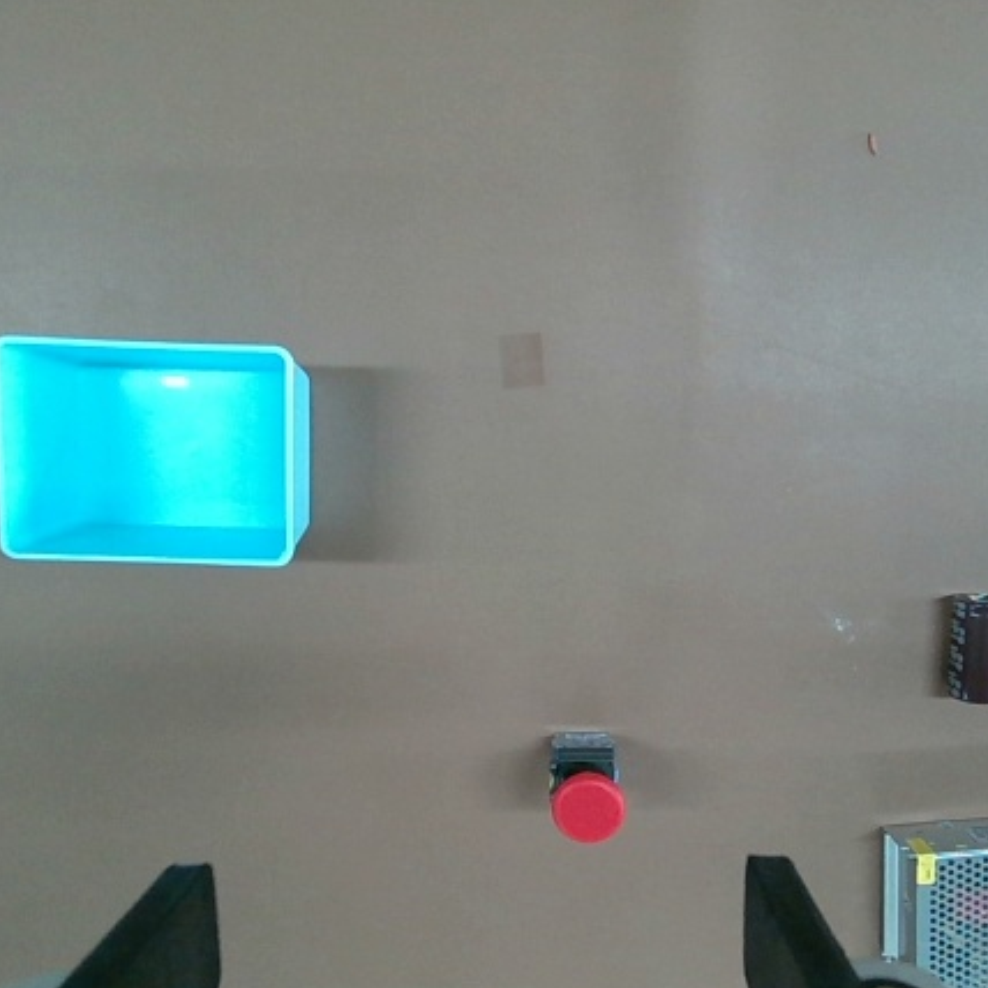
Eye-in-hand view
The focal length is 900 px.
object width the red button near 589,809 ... 3.8 centimetres.
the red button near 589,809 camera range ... 47.9 centimetres.
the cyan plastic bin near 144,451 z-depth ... 51.2 centimetres.
